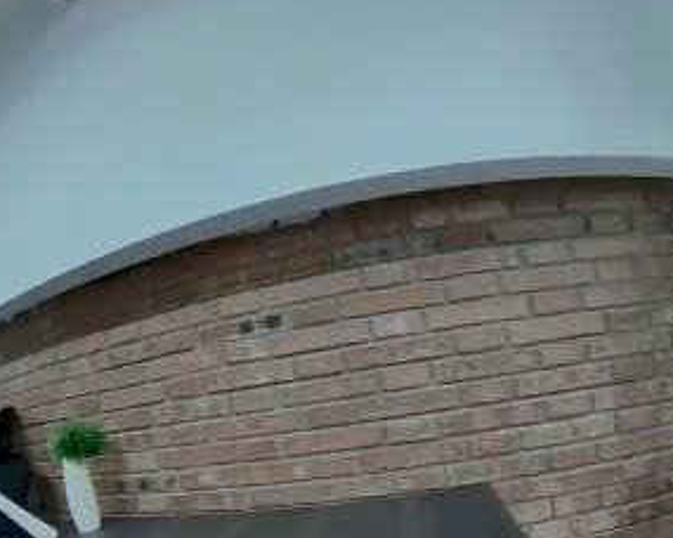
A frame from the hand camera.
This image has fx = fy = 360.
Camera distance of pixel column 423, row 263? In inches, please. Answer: 32.1 inches
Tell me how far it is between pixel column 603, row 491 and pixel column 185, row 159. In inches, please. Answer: 49.8 inches
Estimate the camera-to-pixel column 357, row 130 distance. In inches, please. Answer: 30.9 inches
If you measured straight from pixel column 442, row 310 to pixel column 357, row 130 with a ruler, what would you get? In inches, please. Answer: 16.8 inches
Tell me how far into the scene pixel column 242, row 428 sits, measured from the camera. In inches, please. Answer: 31.0 inches
